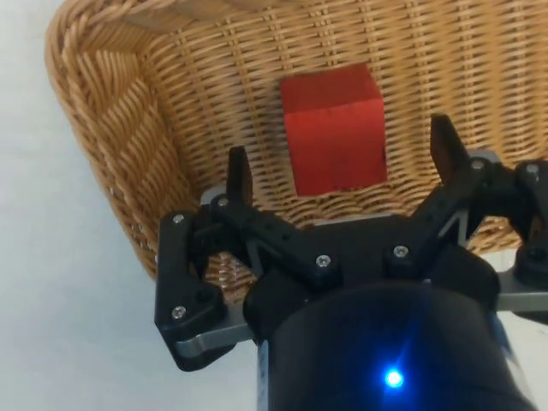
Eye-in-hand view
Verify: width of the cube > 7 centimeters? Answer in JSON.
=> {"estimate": false}
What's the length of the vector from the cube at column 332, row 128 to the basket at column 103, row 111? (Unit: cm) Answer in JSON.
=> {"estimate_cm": 11.5}
